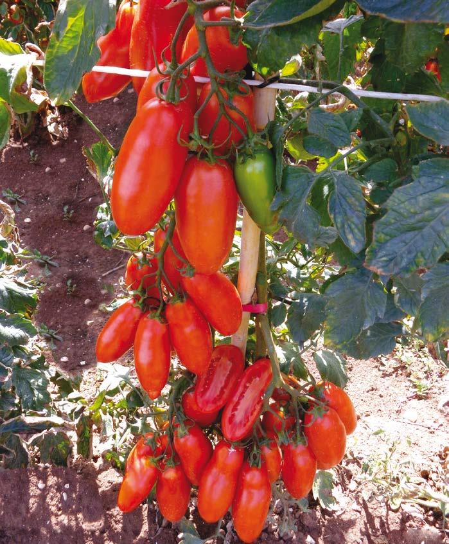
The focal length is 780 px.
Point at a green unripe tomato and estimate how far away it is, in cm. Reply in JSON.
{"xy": [257, 187], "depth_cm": 66.5}
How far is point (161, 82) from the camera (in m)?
0.622
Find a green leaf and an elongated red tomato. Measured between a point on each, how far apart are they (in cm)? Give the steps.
Green leaf: at (348, 210), depth: about 62.3 cm
Elongated red tomato: at (149, 165), depth: about 62.6 cm
Difference in the image plane: about 16.3 cm
Depth difference = 62.6 - 62.3 = 0.3 cm
Straight-line distance = sqrt(difference in the image plane^2 + depth difference^2) = sqrt(16.3^2 + 0.3^2) = 16.3 cm
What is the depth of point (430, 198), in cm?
55.2
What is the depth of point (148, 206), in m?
0.635
